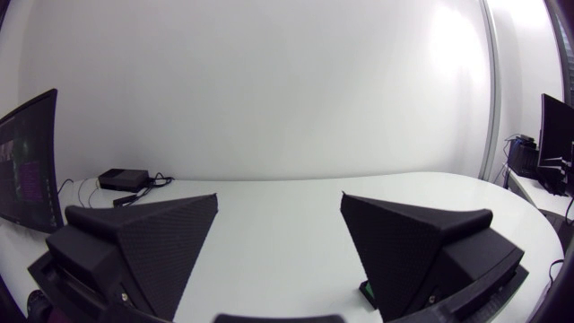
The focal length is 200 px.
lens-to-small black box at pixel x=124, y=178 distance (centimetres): 63.4
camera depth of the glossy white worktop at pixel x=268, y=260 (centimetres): 39.0
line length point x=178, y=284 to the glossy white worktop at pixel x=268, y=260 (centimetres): 37.9
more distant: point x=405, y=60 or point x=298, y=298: point x=405, y=60
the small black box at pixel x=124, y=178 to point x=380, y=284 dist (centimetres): 86.9
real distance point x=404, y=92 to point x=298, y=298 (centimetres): 84.9
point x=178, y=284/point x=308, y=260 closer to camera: point x=178, y=284
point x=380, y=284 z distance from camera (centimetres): 6.6
